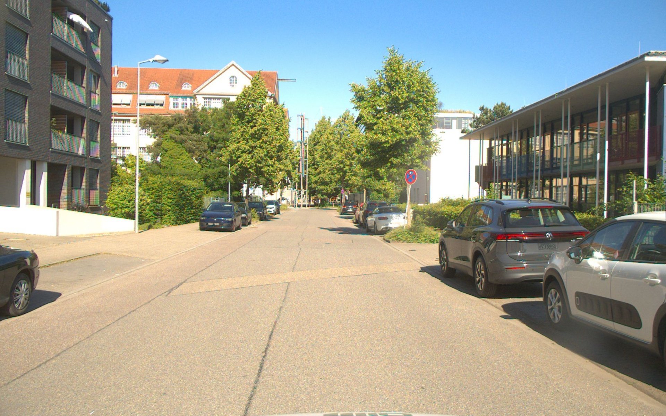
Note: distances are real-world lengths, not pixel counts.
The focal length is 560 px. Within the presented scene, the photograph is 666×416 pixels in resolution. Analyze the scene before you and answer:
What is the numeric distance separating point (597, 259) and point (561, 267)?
0.79m

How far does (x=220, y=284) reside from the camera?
10533 millimetres

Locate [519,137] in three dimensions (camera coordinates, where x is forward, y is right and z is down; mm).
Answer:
(37157, 11981, -4258)

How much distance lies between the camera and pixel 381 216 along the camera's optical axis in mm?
27902

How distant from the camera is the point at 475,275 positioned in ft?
33.7

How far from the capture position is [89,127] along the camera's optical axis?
113 ft

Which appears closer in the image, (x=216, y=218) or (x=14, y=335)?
(x=14, y=335)

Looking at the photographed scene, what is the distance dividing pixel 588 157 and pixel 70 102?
2834cm

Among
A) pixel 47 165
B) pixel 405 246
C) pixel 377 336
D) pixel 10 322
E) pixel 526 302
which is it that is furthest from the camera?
pixel 47 165

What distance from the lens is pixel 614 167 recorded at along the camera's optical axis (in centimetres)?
2833

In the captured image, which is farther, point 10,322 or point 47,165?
point 47,165

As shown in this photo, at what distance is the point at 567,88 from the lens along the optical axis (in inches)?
1150

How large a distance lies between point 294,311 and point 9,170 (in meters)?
26.9

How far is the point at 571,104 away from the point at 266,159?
65.0ft

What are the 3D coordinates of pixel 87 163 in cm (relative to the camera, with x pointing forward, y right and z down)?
(3441, -1539, -240)

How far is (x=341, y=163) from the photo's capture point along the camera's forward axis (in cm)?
7927

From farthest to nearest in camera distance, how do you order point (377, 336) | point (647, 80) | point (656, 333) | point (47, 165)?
point (47, 165)
point (647, 80)
point (377, 336)
point (656, 333)

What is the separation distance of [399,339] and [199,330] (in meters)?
2.42

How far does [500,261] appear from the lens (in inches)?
362

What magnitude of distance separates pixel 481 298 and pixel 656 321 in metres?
4.56

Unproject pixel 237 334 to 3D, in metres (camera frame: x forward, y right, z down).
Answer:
(6.73, -1.21, 1.48)

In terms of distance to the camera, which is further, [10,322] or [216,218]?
[216,218]

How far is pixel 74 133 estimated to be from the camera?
34.2 m
